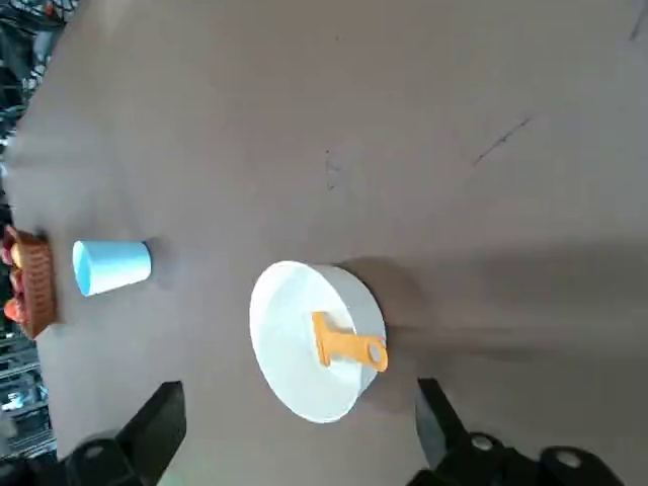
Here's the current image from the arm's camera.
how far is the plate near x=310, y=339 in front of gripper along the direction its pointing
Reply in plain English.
Depth-wise, along the approach, the plate near x=310, y=339 lies in front of the fingers by 17.5 cm.
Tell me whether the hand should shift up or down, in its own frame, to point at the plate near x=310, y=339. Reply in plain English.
For pointing at the plate near x=310, y=339, the required vertical shift in the gripper's frame is down.
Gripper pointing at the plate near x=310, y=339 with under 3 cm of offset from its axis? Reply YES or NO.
NO.
